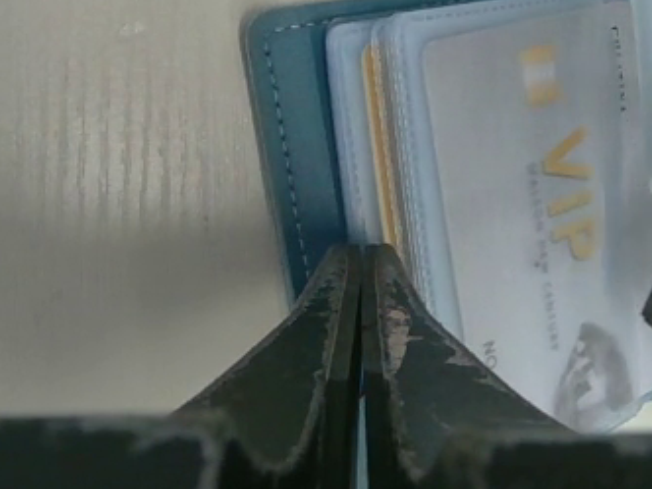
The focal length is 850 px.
Input: What depth does the camera see point (46, 240) at in centimetres? No need to be exact. Leave out the unit.
Output: 13
Input: Which lies at a shorter distance from the camera: point (110, 65) or point (639, 138)?
Output: point (110, 65)
Input: Is it point (517, 224) or point (2, 268) that's closer to the camera?
Output: point (2, 268)
Input: If I'm looking through this camera, how far away is point (136, 89) in centimetres? No need to be exact. Leave out the unit.
Output: 13
